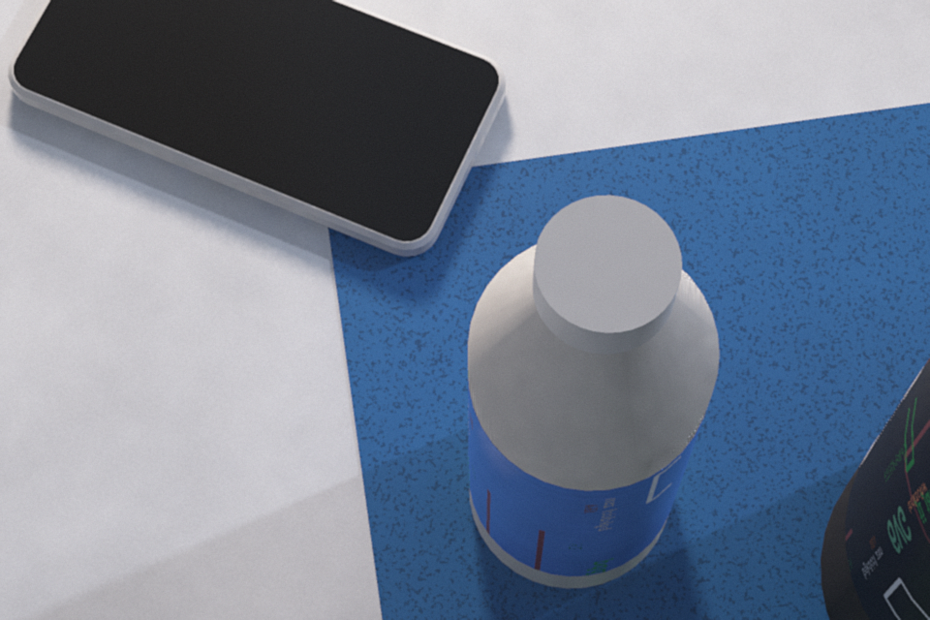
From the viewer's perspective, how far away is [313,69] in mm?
602

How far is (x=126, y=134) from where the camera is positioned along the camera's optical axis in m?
0.595

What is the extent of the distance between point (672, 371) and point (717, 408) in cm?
14.6

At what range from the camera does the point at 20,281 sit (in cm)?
58.8

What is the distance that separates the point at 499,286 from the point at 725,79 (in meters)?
0.189

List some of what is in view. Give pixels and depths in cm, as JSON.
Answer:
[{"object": "phone", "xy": [275, 103], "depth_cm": 59.8}]

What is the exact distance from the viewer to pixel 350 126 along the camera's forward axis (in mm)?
595

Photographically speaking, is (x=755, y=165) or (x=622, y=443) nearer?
(x=622, y=443)

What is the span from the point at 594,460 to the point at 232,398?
0.544 ft

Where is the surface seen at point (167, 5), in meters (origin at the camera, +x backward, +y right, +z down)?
(-0.610, -0.091, -0.093)

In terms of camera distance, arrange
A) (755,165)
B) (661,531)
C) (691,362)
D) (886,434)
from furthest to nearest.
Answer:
(755,165) > (661,531) > (886,434) > (691,362)

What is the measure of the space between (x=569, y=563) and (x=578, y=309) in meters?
0.143

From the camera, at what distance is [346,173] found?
590mm

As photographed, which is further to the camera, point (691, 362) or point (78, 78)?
point (78, 78)

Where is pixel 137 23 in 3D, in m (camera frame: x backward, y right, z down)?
(-0.608, -0.100, -0.087)

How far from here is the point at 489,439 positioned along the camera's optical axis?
462 millimetres

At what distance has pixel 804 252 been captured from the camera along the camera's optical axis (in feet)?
1.933

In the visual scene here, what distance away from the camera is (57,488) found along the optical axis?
56.5cm
